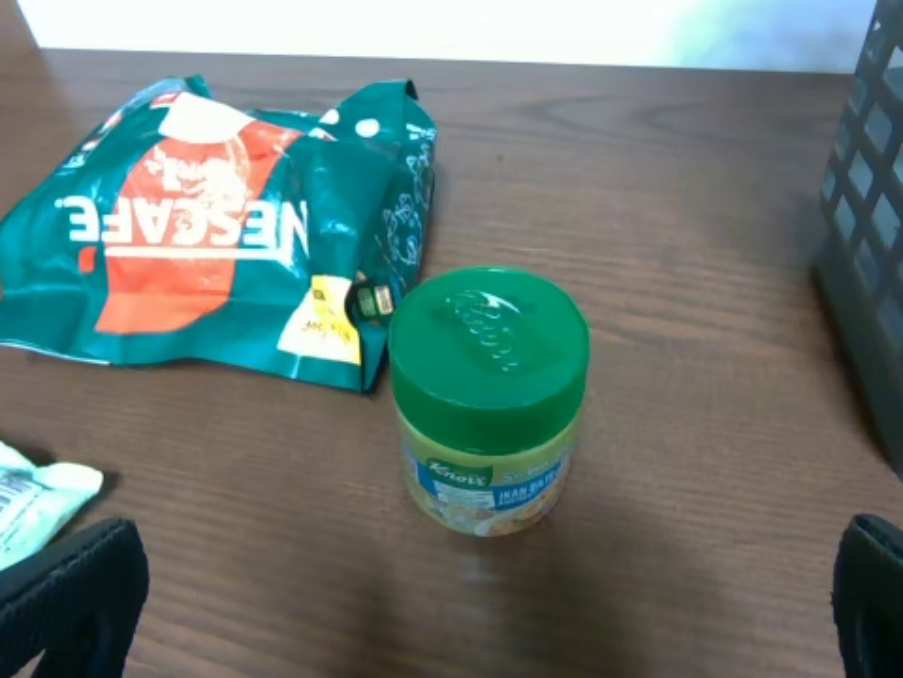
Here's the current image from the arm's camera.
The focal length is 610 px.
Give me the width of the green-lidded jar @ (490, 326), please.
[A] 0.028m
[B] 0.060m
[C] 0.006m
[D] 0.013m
[B]

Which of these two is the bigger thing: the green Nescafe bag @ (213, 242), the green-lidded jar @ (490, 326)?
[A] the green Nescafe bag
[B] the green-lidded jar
[A]

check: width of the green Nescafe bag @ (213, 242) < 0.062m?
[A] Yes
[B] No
[B]

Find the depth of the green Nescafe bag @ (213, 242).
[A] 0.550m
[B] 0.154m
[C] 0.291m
[C]

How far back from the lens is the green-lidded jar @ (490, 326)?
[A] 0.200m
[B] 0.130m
[A]

